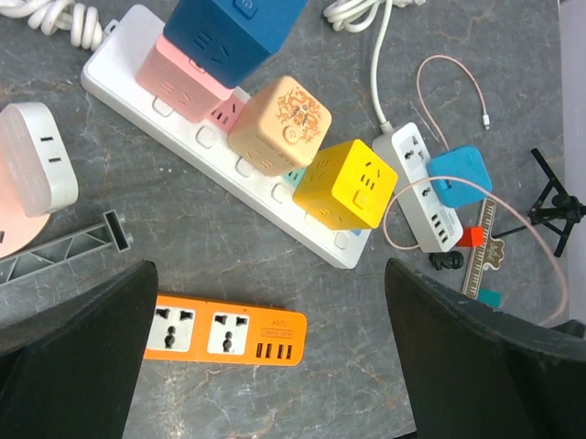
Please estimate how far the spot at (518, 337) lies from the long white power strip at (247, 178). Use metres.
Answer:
0.288 meters.
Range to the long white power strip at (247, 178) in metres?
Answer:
0.348 meters.
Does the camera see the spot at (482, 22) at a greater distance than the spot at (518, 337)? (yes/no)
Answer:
Yes.
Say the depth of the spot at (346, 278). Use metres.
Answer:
0.441 meters.
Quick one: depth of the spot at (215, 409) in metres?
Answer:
0.353 meters.
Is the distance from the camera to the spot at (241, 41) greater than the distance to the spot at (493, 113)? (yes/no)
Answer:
No.
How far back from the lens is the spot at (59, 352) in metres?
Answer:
0.079 meters.
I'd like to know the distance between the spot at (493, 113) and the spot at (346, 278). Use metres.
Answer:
0.373 meters.
